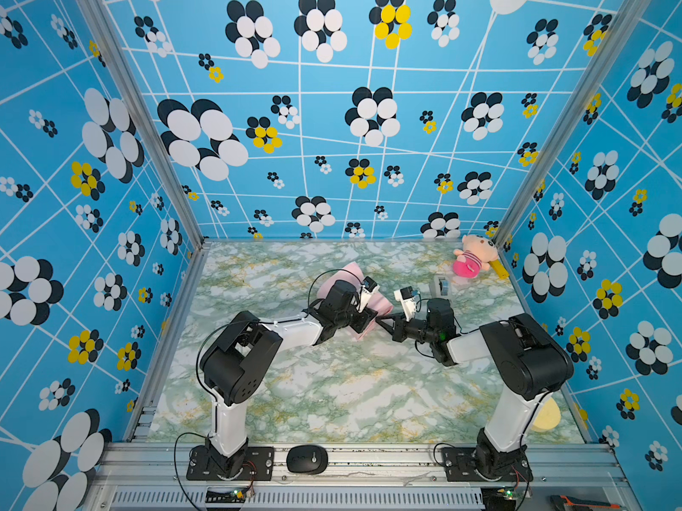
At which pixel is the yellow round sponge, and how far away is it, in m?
(548, 416), 0.791 m
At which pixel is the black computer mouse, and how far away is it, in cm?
(310, 459), 73.9 cm
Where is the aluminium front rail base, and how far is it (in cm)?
(306, 477), 73.8 cm
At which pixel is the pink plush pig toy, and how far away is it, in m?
(477, 253), 1.095 m
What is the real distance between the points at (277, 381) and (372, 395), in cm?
26.9
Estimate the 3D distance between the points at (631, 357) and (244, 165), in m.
1.152
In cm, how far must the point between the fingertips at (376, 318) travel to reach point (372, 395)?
21.5
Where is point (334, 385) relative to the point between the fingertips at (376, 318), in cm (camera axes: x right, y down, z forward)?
-12.5, 17.6, -6.2
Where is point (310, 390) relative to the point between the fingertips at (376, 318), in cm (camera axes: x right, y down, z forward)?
-19.4, 18.8, -6.8
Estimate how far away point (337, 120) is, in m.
0.913
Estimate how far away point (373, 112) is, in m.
0.897
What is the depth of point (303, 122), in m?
0.923
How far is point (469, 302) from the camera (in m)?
1.045
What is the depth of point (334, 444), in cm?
78.9
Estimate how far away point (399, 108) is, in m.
0.890
